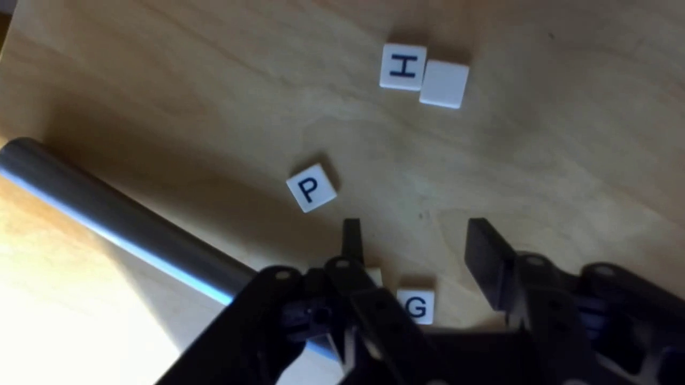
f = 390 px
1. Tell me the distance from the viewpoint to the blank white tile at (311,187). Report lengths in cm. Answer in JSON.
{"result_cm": 19.0}
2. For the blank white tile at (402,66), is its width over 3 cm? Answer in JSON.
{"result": false}
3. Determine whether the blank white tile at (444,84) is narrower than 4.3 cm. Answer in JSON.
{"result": true}
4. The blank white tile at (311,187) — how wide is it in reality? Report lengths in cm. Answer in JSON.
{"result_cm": 1.9}
